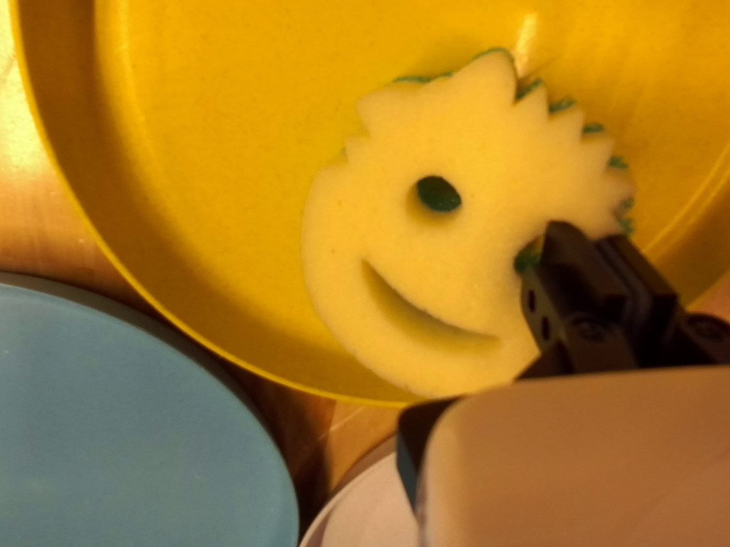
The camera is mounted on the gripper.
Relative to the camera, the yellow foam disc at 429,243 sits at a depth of 0.154 m.
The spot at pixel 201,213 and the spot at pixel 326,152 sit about 0.052 m from each other.
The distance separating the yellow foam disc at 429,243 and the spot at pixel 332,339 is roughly 0.085 m.
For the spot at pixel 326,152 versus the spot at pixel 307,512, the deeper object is the spot at pixel 307,512.
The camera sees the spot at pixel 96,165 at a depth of 0.176 m.
